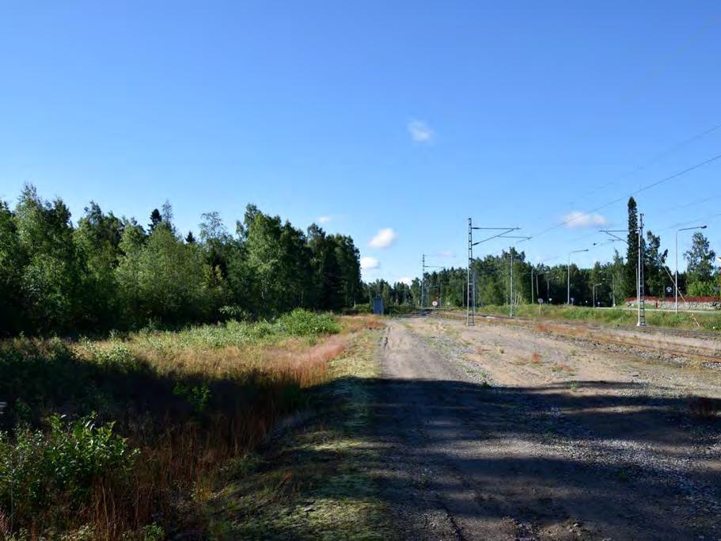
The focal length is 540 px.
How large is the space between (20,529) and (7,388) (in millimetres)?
9043

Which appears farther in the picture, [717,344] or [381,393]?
[717,344]

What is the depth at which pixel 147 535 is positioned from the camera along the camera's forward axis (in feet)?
18.1

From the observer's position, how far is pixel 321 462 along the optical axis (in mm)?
7636

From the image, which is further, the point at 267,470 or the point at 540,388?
the point at 540,388

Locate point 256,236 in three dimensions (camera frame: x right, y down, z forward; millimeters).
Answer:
(-12641, -4132, 66102)

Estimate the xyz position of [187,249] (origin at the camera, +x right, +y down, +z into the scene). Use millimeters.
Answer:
(-17610, -2076, 55163)

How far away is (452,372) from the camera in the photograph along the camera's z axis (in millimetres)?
17307

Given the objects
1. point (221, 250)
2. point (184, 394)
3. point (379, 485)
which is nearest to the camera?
point (379, 485)

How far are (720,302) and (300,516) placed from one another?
7892cm

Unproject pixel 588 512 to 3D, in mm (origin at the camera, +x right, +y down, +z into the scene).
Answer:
(2367, 2516, 5583)

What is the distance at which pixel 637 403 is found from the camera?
10.9 m

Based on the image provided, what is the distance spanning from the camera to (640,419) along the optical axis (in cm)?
971

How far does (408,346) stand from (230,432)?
17945 millimetres

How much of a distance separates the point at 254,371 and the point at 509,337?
2079cm

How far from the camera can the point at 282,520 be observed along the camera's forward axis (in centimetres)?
564

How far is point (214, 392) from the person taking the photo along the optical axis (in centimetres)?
1386

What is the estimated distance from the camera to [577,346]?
26259mm

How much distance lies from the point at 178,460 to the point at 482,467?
4486mm

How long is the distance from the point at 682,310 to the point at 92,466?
74.0 metres

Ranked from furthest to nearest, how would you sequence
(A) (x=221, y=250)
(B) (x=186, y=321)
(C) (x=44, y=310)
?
(A) (x=221, y=250)
(B) (x=186, y=321)
(C) (x=44, y=310)

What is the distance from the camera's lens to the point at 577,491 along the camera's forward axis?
20.4ft

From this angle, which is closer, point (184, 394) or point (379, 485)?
point (379, 485)
